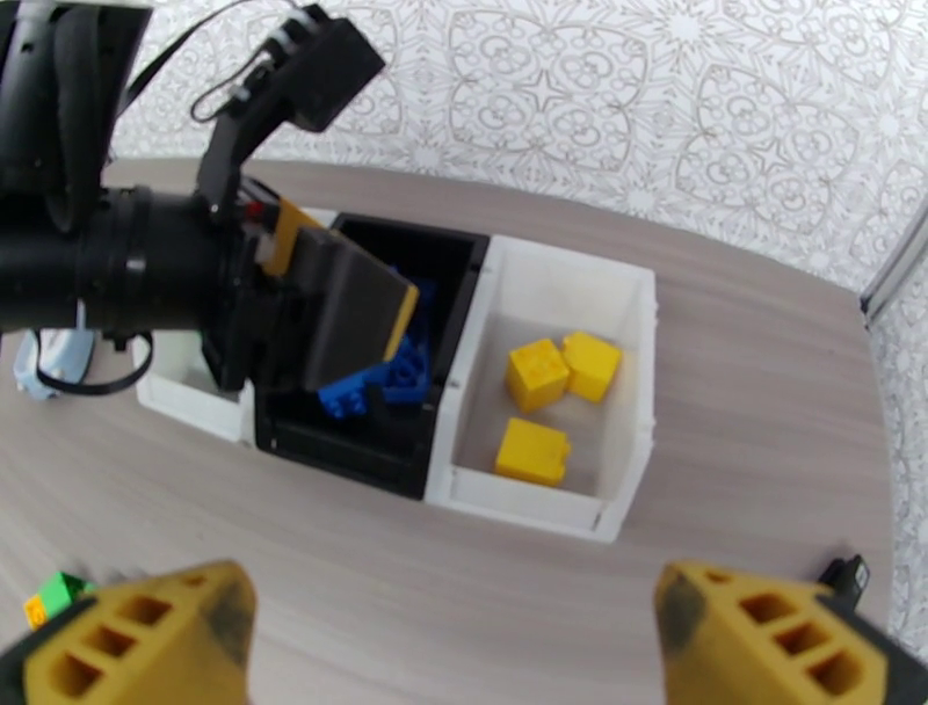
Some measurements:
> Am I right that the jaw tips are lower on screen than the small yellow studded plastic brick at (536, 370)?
yes
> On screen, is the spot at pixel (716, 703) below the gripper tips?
yes
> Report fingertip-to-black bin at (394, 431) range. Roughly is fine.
25 cm
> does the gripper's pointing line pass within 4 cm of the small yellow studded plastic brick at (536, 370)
no
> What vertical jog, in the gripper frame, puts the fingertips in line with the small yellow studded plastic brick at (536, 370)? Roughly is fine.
down 7 cm
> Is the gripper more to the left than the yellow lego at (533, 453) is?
yes
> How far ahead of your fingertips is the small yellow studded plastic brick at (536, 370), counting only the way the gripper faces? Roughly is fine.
22 cm
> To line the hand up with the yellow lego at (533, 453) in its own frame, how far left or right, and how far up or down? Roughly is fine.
right 4 cm; down 11 cm
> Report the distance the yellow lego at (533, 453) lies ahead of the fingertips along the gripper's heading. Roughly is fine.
18 cm
